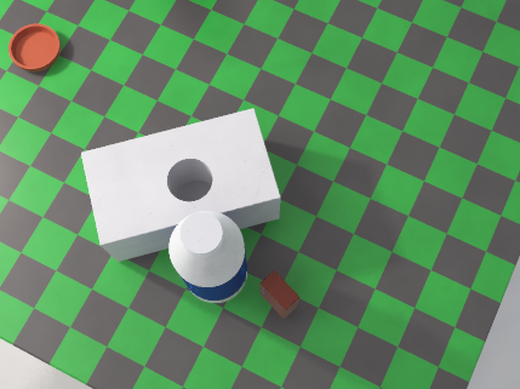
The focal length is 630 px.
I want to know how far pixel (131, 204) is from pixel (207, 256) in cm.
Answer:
11
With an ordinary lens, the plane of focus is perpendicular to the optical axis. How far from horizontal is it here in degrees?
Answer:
18
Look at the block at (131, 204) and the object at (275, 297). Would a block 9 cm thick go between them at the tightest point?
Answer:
No
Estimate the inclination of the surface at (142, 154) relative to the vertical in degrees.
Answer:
90
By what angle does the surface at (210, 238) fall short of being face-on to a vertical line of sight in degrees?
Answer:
0
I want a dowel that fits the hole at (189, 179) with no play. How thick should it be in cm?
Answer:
4
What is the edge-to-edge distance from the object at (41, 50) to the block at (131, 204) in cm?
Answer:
13
